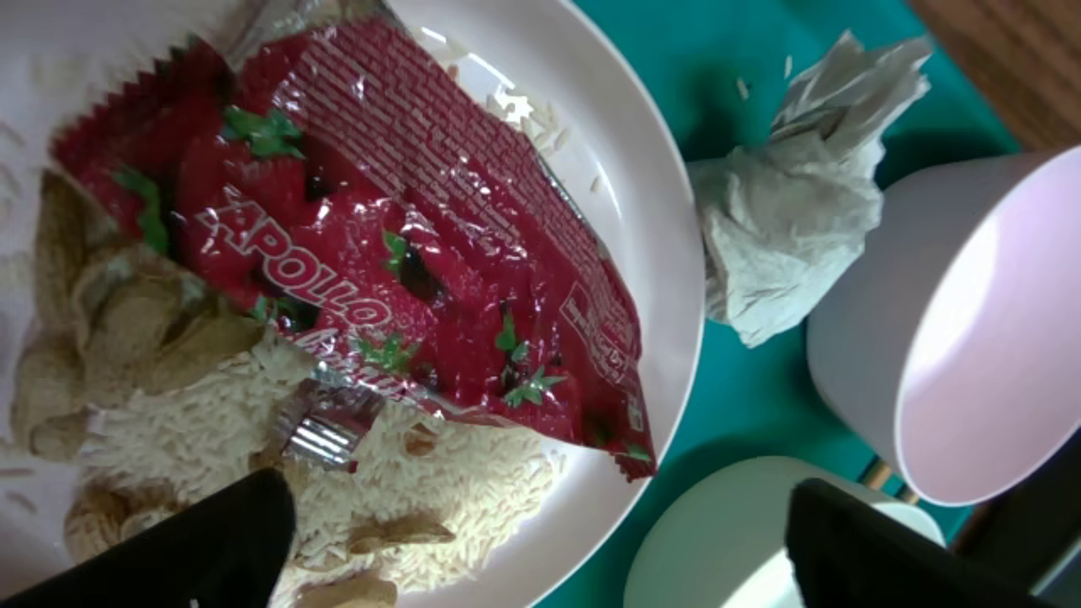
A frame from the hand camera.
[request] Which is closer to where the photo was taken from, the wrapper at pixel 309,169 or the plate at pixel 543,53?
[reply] the wrapper
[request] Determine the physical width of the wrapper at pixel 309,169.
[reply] approx. 5.4 cm
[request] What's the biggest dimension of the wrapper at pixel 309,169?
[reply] approx. 10.5 cm
